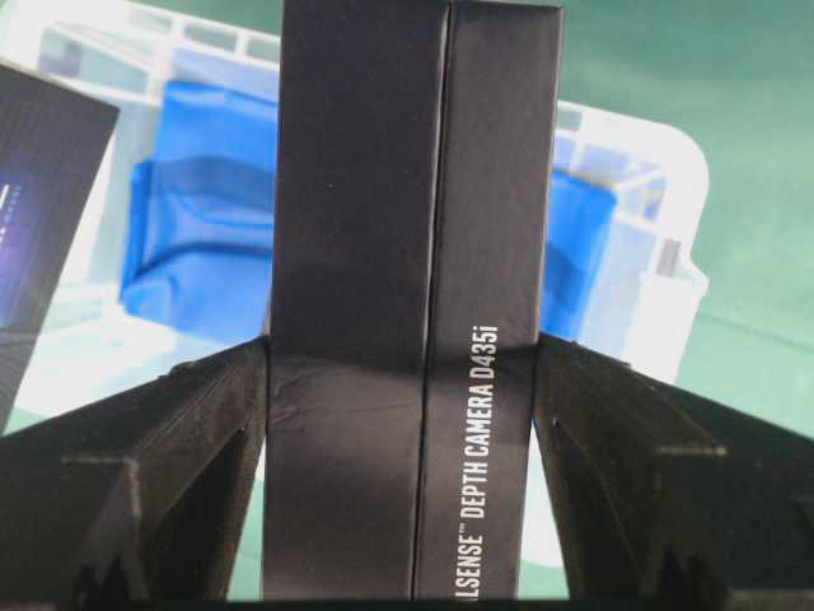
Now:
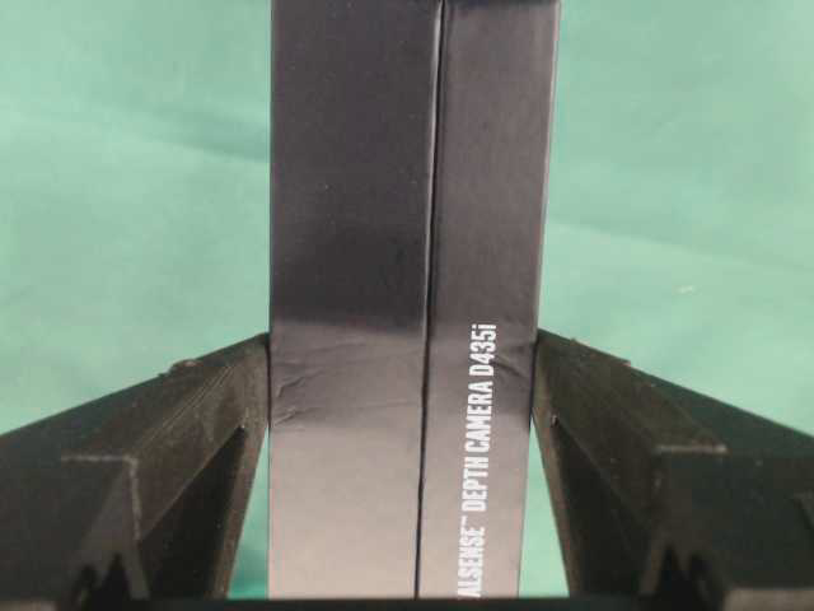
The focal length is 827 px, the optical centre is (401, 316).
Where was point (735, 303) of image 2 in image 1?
out of view
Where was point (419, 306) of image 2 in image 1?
moved
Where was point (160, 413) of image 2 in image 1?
on the gripper
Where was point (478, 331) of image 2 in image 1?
moved
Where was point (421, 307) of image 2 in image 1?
moved
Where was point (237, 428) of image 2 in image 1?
on the gripper
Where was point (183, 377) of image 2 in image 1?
on the gripper
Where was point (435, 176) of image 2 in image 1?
moved
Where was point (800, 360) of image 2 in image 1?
out of view
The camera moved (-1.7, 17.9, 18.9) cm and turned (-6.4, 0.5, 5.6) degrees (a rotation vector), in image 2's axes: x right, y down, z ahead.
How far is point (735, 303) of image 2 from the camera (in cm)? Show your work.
In image 1: out of view, so can't triangulate
Depth by eye ≈ 37.0 cm
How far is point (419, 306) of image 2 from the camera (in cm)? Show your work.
In image 1: it moved, so can't triangulate
Depth by eye ≈ 14.3 cm
